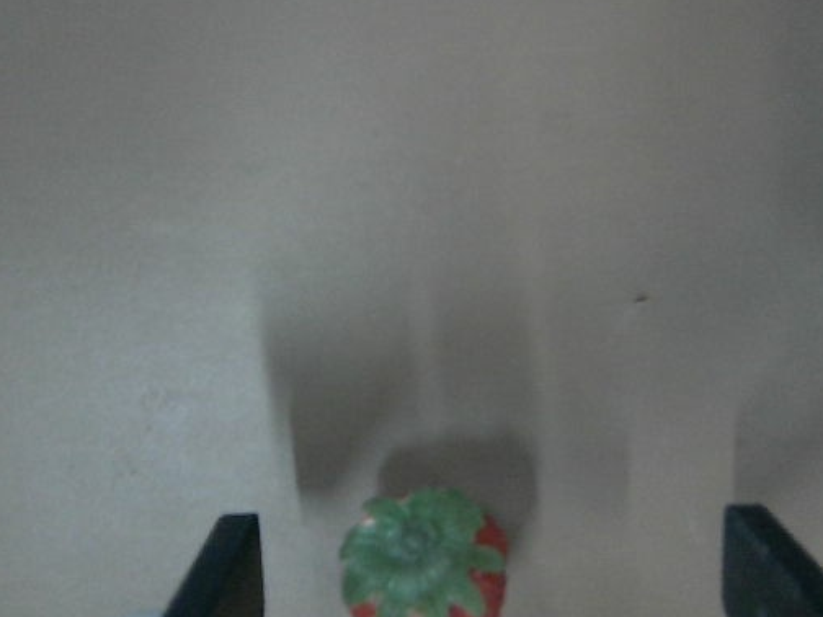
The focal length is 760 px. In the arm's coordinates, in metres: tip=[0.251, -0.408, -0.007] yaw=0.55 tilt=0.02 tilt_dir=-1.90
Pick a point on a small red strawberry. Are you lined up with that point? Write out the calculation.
Small red strawberry: at (425, 552)
Going straight down, the gripper lands at: (487, 527)
Error right in the image ≈ -0.013 m
Error up in the image ≈ 0.004 m
Image right, in the arm's axes = (cos(yaw), sin(yaw)) = (cos(0.55), sin(0.55)) = (0.853, 0.523)
Image up, in the arm's axes = (-sin(yaw), cos(yaw)) = (-0.523, 0.853)
Move = error right × image right + error up × image up = -0.013 × (0.853, 0.523) + 0.004 × (-0.523, 0.853) = (-0.013, -0.003) m
Target = tip + move = (0.251, -0.408) + (-0.013, -0.003) = (0.238, -0.411) m
Distance to move = √((-0.013)² + (-0.003)²) = 0.013 m
Lined up (within 0.02 m)? 0.013 < 0.02, so yes
